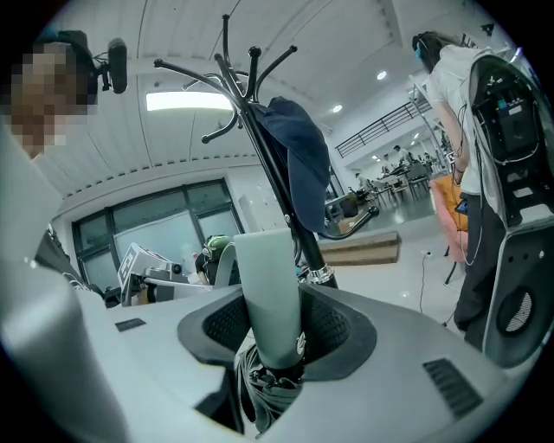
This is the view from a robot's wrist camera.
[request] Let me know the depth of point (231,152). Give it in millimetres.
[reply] 2597
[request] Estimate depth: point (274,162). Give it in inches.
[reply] 8
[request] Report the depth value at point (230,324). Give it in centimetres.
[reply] 7
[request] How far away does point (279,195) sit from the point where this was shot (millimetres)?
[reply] 219
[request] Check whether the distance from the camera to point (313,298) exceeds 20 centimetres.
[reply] No.
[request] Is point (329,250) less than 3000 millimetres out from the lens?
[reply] Yes.
